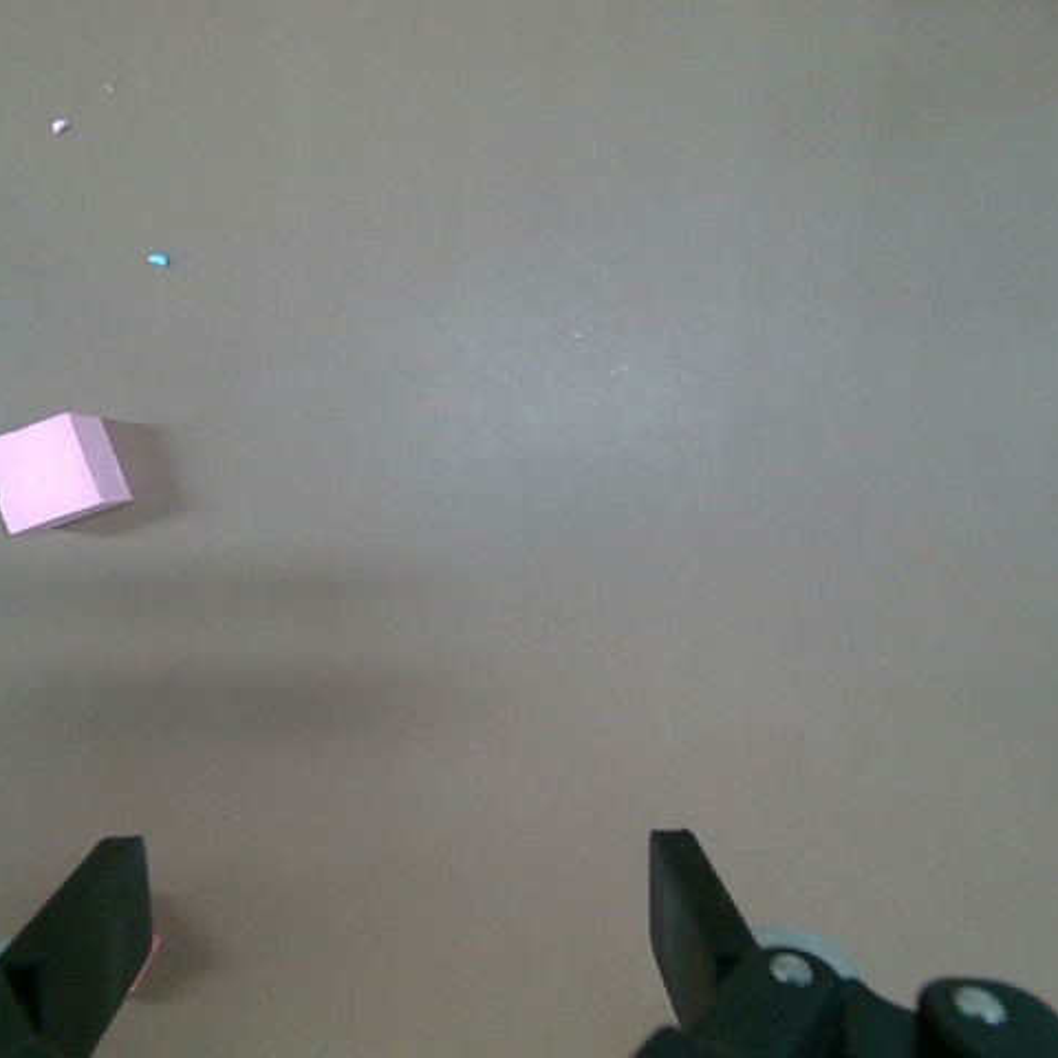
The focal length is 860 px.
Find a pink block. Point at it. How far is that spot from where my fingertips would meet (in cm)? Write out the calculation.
Where the fingertips would meet: pixel (400, 843), depth: about 16.4 cm
Pink block: pixel (51, 472), depth: about 52.5 cm
Ahead = object depth - fingertip depth = 52.5 - 16.4 = 36.1 cm
Right of the fingertips: about -24.0 cm
Down from the fingertips: about -9.7 cm
Total distance = sqrt(ahead^2 + right^2 + down^2) = sqrt(36.1^2 + (-24.0)^2 + (-9.7)^2) = 44.4 cm
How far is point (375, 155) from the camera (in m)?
0.57
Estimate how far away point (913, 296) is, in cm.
59.3
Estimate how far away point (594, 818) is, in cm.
61.7
